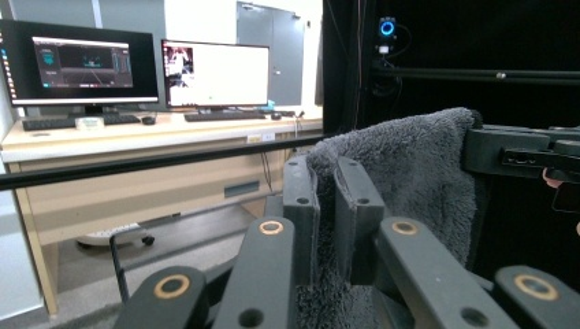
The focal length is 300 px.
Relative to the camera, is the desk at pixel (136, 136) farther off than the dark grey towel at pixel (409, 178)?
Yep
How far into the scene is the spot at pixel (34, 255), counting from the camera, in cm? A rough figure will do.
115 cm
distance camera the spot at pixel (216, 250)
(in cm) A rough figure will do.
171 cm
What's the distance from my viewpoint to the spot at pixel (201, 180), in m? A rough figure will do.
1.48 m
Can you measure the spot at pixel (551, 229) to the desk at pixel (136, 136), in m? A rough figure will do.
1.59 m
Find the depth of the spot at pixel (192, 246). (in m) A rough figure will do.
1.74 m
